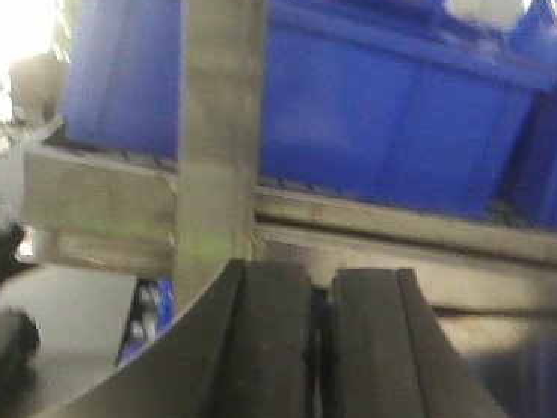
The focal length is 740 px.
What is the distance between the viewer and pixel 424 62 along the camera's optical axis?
715 millimetres

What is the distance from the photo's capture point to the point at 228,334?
9.7cm

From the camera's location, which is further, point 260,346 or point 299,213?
point 299,213

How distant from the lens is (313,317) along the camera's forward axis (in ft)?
0.341

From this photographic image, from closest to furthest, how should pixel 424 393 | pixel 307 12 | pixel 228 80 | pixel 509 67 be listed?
pixel 424 393
pixel 228 80
pixel 307 12
pixel 509 67

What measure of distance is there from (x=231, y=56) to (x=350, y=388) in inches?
19.73

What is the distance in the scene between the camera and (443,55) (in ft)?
2.325

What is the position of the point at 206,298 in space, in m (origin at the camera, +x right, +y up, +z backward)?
(-0.010, -0.012, -0.107)

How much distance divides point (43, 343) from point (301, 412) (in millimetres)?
2238

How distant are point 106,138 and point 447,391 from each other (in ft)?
2.063

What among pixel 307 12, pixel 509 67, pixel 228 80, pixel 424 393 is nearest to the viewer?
pixel 424 393

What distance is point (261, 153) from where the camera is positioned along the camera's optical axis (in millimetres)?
722

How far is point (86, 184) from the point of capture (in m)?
0.647

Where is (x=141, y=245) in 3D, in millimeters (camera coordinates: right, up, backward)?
(-121, -31, -671)

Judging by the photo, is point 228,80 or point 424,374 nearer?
point 424,374

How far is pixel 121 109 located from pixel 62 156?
70 mm

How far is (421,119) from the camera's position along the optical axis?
0.737 metres

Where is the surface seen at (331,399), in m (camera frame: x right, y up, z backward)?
(0.006, -0.022, -0.088)

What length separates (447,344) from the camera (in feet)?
0.320

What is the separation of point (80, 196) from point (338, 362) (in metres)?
0.586

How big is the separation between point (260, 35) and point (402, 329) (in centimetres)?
48.8

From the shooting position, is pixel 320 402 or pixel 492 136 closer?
pixel 320 402

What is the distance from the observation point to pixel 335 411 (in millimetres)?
85
